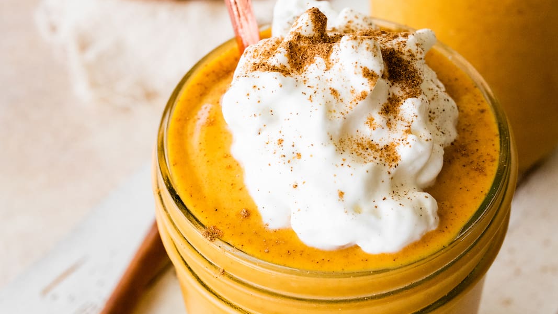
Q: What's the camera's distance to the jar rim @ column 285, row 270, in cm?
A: Approximately 30 centimeters.
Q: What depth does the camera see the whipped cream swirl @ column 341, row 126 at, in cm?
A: The camera is 30 centimeters from the whipped cream swirl @ column 341, row 126.
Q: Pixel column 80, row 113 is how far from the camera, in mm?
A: Close to 544 millimeters.
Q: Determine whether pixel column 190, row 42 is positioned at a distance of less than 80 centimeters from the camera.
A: yes
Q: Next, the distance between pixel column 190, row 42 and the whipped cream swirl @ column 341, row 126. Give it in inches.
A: Looks like 10 inches.
